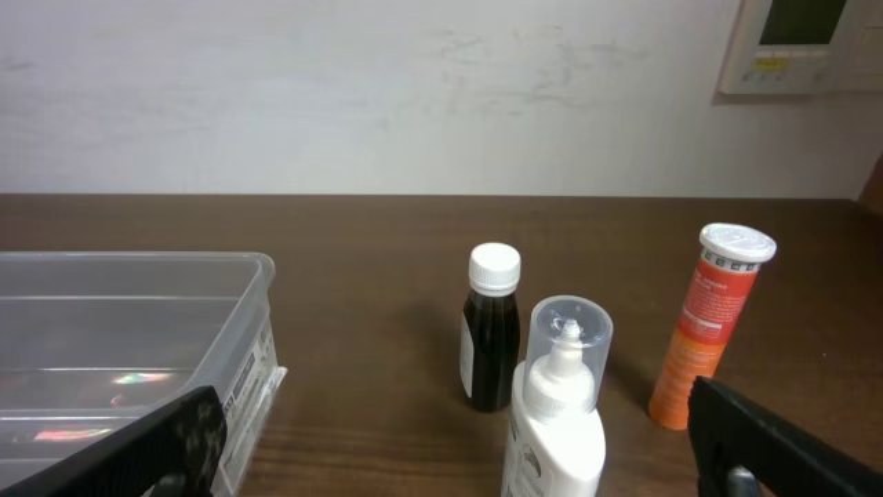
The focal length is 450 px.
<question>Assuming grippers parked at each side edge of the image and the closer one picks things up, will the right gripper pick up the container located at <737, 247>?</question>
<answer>yes</answer>
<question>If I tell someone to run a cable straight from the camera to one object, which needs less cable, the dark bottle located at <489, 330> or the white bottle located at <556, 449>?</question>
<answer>the white bottle</answer>
